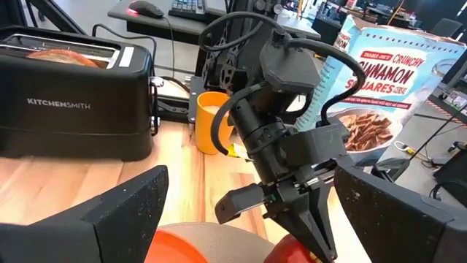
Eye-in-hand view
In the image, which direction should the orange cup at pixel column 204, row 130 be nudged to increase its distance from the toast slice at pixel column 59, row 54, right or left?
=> right
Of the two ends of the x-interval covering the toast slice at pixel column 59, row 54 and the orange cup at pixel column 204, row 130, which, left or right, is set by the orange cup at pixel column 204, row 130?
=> right
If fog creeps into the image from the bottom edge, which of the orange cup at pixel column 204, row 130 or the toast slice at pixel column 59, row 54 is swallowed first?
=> the orange cup
